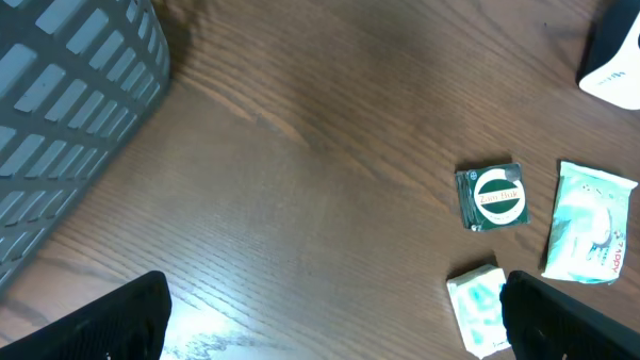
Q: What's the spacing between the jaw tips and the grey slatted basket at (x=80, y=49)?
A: That's about 17.6 cm.
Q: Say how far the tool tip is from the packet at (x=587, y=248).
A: roughly 37.2 cm
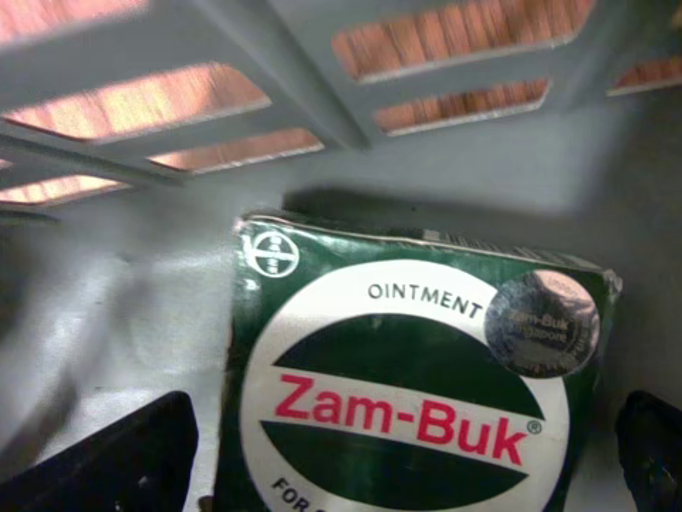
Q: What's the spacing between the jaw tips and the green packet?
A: That's about 2.0 cm.
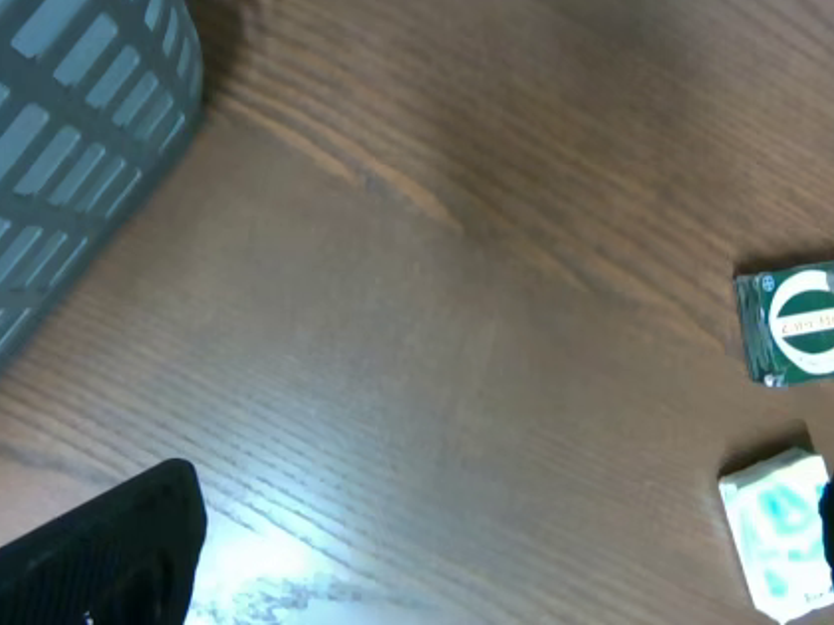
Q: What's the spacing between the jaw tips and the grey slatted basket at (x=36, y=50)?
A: That's about 18.6 cm.
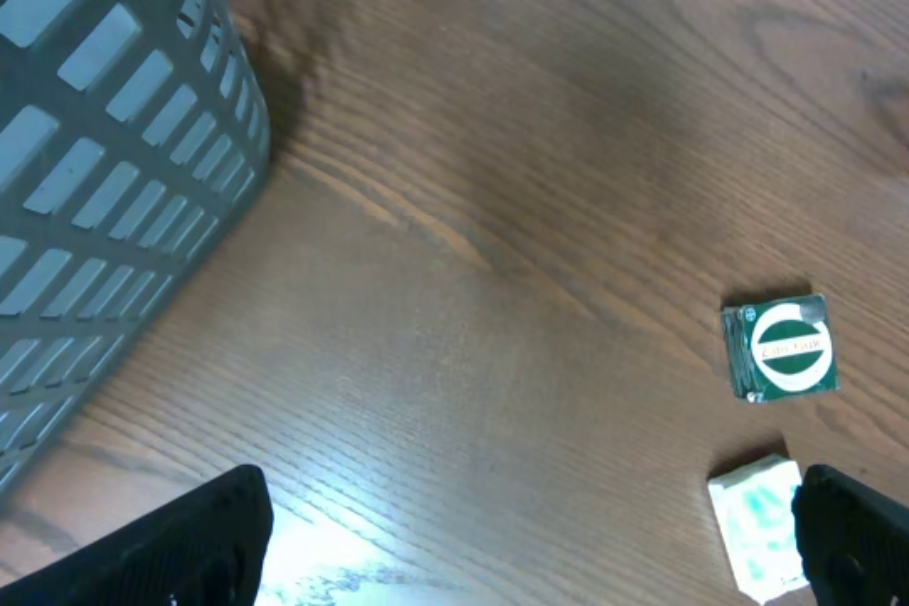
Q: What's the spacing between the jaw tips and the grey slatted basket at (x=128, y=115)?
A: That's about 17.6 cm.
